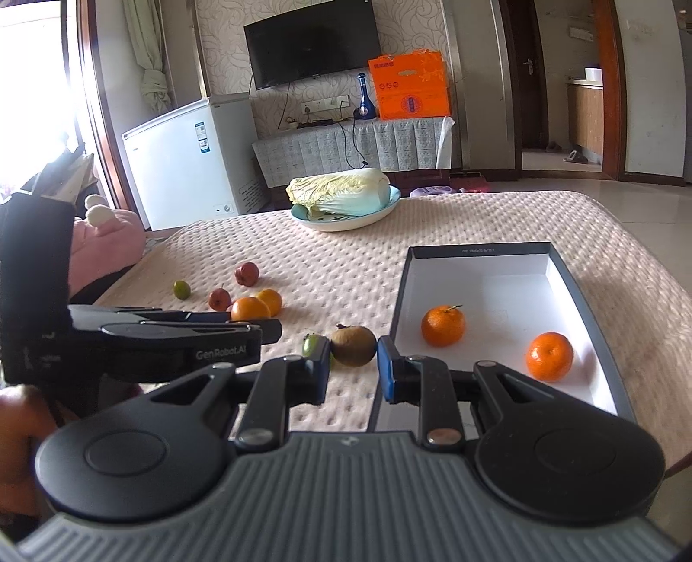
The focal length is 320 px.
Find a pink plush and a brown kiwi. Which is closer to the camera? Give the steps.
Pink plush: pixel (108, 241), depth ~ 49.2 cm
Brown kiwi: pixel (354, 346), depth ~ 13.4 cm
Depths: 13.4 < 49.2
Closer: brown kiwi
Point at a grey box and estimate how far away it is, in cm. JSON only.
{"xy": [580, 298], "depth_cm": 23.5}
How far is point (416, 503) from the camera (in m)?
0.039
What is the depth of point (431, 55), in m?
1.381
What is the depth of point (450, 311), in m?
0.270
